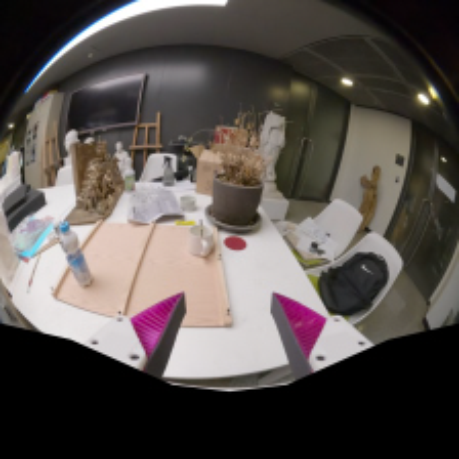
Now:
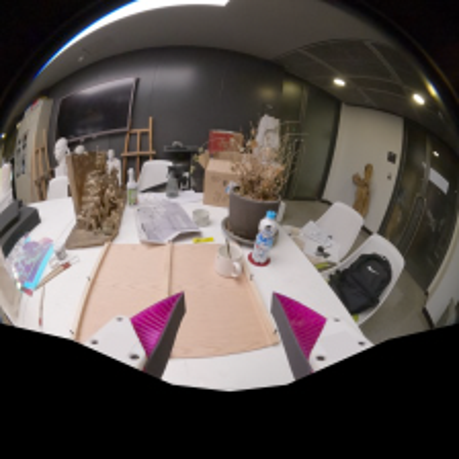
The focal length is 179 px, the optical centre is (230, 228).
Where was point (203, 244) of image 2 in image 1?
[184, 227]
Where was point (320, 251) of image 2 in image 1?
[314, 246]
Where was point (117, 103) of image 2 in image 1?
[127, 98]
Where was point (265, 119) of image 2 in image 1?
[270, 117]
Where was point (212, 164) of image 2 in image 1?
[204, 155]
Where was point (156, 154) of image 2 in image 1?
[163, 148]
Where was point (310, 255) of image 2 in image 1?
[303, 250]
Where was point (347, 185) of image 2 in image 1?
[355, 187]
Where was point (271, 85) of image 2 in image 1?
[279, 83]
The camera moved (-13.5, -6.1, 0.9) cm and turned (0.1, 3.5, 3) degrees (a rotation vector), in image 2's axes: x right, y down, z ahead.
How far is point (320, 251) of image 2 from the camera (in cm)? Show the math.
Same point in image 1: (314, 246)
Lens distortion: too large to triangulate
Depth ≈ 120.9 cm
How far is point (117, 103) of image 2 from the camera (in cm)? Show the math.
Same point in image 1: (127, 98)
Lens distortion: too large to triangulate
Depth ≈ 159.9 cm
